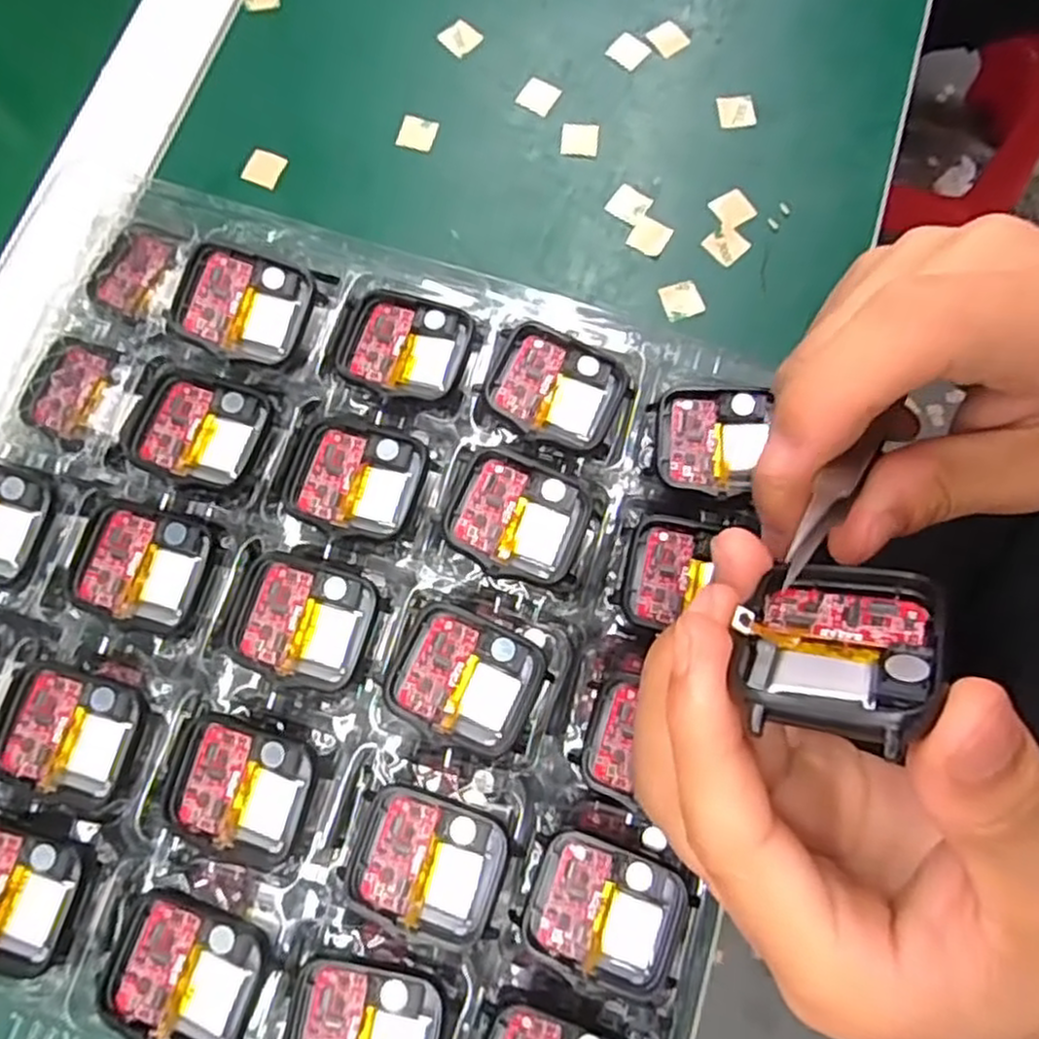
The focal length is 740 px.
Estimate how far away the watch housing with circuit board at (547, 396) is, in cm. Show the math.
Endpoints: (496, 367), (612, 422)
Physical span ≈ 4.3 cm
Span in pixels = sqrt((612 - 496)^2 + (422 - 367)^2) = 128 px
Distance from the camera = focal length * physical span / span in pixels = 740 * 4.3 / 128 = 24.9 cm
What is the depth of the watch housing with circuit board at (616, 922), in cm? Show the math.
Endpoints: (533, 885), (678, 943)
Physical span ≈ 4.5 cm
Span in pixels = sqrt((678 - 533)^2 + (943 - 885)^2) = 156 px
Distance from the camera = focal length * physical span / span in pixels = 740 * 4.5 / 156 = 21.3 cm
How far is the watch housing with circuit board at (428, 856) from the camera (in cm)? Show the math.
Endpoints: (358, 841), (497, 891)
Physical span ≈ 4.3 cm
Span in pixels = sqrt((497 - 358)^2 + (891 - 841)^2) = 148 px
Distance from the camera = focal length * physical span / span in pixels = 740 * 4.3 / 148 = 21.5 cm
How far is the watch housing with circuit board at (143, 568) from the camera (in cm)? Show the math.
Endpoints: (81, 547), (205, 589)
Physical span ≈ 4.2 cm
Span in pixels = sqrt((205 - 81)^2 + (589 - 547)^2) = 131 px
Distance from the camera = focal length * physical span / span in pixels = 740 * 4.2 / 131 = 23.7 cm
